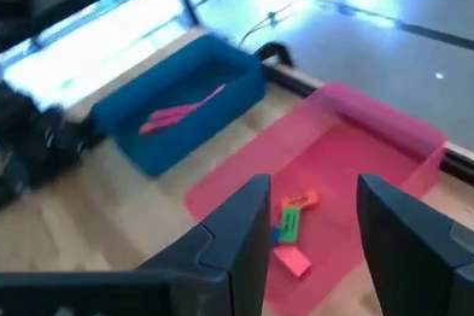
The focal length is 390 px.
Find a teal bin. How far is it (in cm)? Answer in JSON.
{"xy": [208, 65], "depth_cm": 77.4}
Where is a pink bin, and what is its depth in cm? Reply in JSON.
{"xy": [341, 138], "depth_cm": 55.2}
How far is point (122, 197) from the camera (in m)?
0.581
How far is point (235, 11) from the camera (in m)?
3.108
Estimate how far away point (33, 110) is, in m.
0.626
